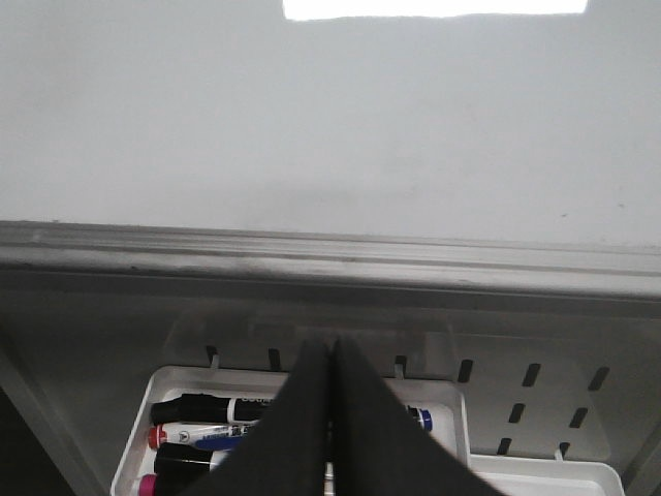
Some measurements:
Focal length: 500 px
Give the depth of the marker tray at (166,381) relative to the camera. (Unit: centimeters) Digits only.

33.5

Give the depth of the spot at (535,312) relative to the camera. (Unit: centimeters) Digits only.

20.0

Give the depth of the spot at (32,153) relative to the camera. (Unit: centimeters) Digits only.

21.8

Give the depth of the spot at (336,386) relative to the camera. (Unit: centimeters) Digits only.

9.3

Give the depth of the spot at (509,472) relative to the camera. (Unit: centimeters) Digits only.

35.4

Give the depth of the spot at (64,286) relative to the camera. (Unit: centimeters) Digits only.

21.9

